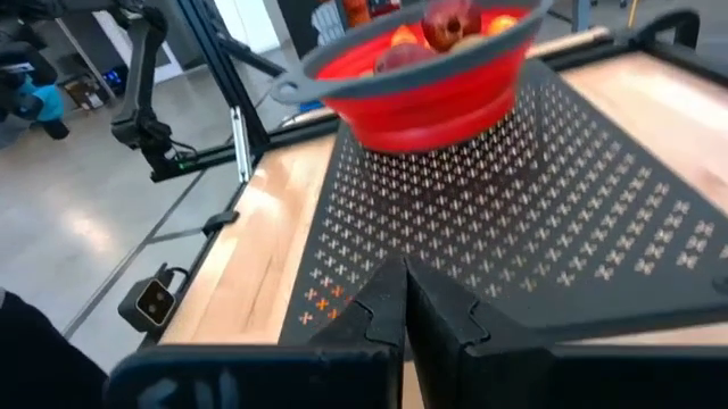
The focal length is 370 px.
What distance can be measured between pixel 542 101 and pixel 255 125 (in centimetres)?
58.1

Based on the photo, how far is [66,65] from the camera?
534.1 centimetres

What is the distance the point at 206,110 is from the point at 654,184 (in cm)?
465.8

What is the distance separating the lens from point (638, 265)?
0.525 feet

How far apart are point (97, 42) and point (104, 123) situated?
120.2cm

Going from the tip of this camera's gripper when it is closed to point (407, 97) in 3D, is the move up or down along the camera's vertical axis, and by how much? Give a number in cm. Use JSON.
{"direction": "up", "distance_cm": 8.7}

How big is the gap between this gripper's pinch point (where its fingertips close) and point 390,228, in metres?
0.12

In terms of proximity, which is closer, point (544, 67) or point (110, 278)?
point (544, 67)

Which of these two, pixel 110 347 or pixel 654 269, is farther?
pixel 110 347

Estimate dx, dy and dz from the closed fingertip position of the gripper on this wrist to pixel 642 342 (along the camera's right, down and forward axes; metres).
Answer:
(0.100, 0.036, 0.036)

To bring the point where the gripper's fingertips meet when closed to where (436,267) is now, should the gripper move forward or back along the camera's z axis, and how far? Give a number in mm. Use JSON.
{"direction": "forward", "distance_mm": 88}

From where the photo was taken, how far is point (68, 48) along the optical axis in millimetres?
5264

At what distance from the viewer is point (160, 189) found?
313.7 centimetres

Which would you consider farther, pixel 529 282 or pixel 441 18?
pixel 441 18

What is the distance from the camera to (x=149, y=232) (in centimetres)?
252.8

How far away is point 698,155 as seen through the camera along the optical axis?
39.0 centimetres

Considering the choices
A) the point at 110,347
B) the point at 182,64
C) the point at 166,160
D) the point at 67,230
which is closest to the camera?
the point at 166,160

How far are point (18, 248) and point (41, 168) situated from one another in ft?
8.40

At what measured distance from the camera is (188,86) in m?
5.23

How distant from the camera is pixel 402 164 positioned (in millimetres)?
291

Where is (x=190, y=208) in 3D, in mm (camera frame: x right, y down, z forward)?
(-1276, 15, 2659)

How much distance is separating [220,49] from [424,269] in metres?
0.69

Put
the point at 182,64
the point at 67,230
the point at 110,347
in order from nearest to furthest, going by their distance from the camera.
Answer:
the point at 110,347 → the point at 67,230 → the point at 182,64

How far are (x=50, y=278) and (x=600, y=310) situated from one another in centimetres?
320.2

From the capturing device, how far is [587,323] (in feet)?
0.48

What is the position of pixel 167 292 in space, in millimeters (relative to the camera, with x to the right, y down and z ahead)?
(-242, 106, 446)

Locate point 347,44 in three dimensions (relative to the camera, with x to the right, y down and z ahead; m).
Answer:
(-0.018, -0.158, 0.358)
